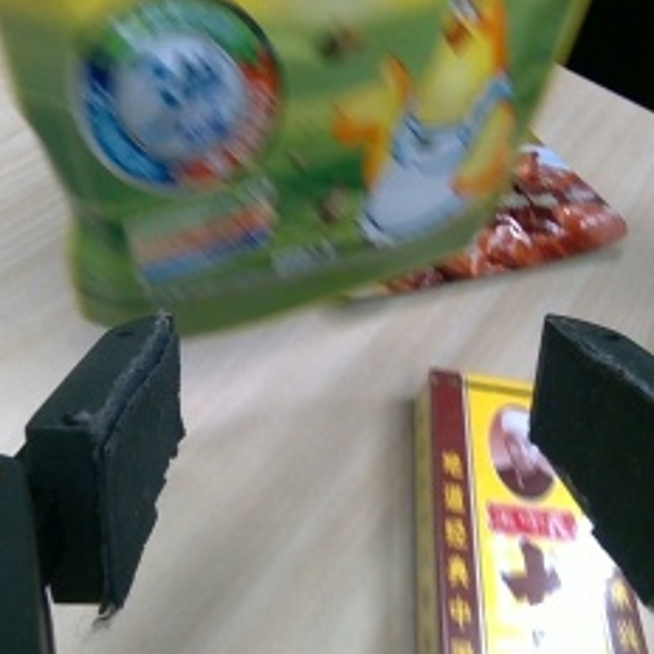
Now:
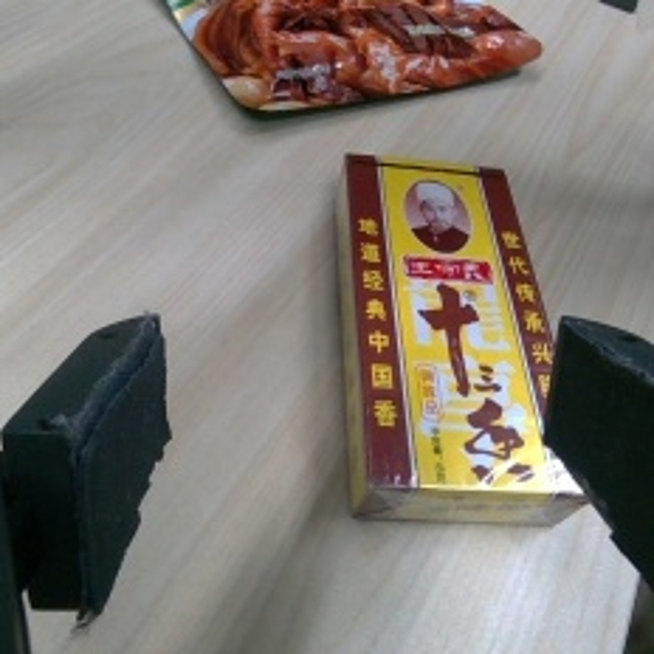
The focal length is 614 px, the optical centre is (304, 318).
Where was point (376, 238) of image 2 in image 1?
[460, 478]
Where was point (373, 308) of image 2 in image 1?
[456, 570]
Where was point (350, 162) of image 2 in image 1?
[435, 379]
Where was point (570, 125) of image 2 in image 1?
[653, 314]
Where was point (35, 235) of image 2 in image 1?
hidden
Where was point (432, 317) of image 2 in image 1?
[515, 583]
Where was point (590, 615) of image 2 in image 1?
out of view
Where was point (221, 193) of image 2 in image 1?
[299, 385]
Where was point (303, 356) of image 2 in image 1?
[375, 591]
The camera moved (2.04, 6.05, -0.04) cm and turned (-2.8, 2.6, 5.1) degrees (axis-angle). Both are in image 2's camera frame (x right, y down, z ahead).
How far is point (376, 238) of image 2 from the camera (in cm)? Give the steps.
In image 1: (460, 478)
Lens distortion: small
Without the rotation = (460, 478) rotated by (2.8, -2.6, -5.1) degrees = (441, 432)
Disparity in y = 432 - 238 = 194 px
Pixels from centre = 432 - 318 = 114 px
Depth = (focal length × move down - pixels from centre × move ahead) / disparity = (614 × 6.05 - 114 × (-0.04)) / 194 = (3714.7 - (-4.56)) / 194 = 3719.26 / 194 = 19.2 cm
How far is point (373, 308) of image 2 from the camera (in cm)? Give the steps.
In image 1: (456, 570)
Lens distortion: small
Without the rotation = (456, 570) rotated by (2.8, -2.6, -5.1) degrees = (444, 520)
Disparity in y = 520 - 308 = 212 px
Pixels from centre = 520 - 318 = 202 px
Depth = (focal length × move down - pixels from centre × move ahead) / disparity = (614 × 6.05 - 202 × (-0.04)) / 212 = (3714.7 - (-8.08)) / 212 = 3722.78 / 212 = 17.6 cm
